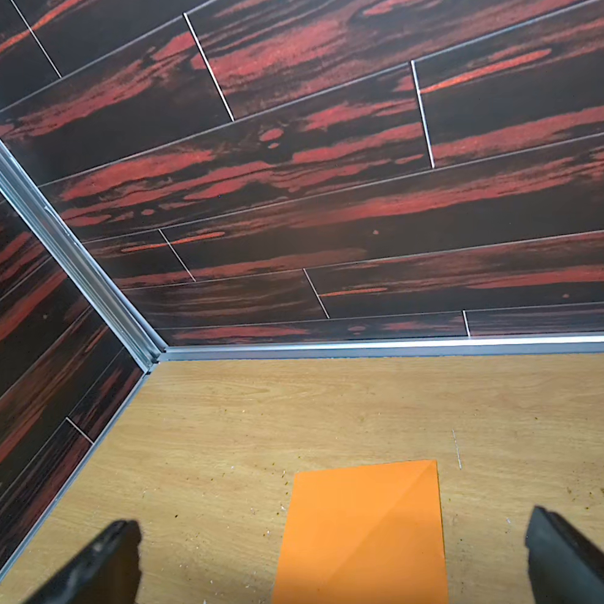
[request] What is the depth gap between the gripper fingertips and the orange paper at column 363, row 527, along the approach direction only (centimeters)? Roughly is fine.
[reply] In the gripper's forward direction, the gap from the tips to the orange paper at column 363, row 527 measures 25 centimeters.
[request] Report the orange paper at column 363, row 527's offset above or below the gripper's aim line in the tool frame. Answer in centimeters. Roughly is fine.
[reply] The TCP, moving up or down in the gripper frame to center on the orange paper at column 363, row 527, needs to go 34 centimeters down.
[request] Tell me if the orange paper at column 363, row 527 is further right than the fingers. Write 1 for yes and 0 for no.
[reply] 1
